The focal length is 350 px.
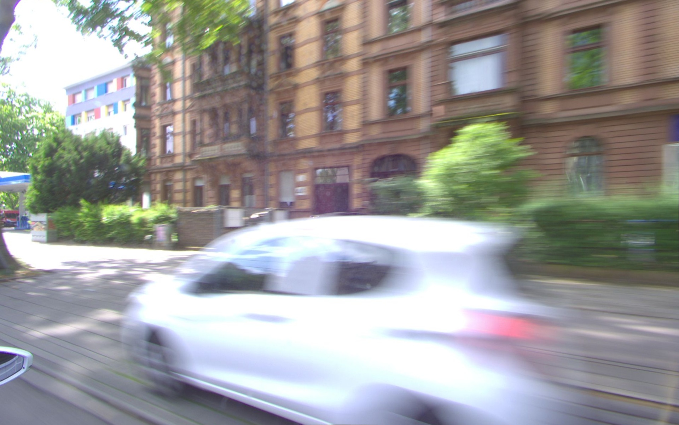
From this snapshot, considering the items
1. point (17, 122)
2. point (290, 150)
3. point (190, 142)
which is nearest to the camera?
point (290, 150)

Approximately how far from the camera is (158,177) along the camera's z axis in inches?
962

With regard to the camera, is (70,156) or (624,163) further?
(70,156)

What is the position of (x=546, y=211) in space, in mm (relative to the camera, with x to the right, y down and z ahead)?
(4624, -165, 7782)

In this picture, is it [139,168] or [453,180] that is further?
[139,168]

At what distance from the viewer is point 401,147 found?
51.7ft

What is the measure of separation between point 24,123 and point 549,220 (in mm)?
70233

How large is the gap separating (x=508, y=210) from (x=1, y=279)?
40.3ft

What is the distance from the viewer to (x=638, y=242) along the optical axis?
7.06 meters

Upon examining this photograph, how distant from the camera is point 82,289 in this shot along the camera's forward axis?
6982mm

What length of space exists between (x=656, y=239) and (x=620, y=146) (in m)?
6.67

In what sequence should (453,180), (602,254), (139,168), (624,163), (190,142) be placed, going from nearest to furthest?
(602,254) < (453,180) < (624,163) < (139,168) < (190,142)

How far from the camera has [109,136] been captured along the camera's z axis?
68.6 ft

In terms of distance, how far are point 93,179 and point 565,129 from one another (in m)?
22.7

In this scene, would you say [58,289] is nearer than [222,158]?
Yes

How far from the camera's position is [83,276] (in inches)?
322

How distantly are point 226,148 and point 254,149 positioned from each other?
1.70 meters

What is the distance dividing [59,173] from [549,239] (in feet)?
75.7

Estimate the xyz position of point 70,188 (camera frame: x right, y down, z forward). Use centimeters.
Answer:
(-1729, -189, 2231)

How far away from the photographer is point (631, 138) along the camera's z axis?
38.6 ft

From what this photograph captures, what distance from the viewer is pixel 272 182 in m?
19.5

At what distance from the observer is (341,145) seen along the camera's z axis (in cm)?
1705

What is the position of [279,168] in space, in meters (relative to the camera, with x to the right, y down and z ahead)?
(-3.38, -2.69, 19.27)
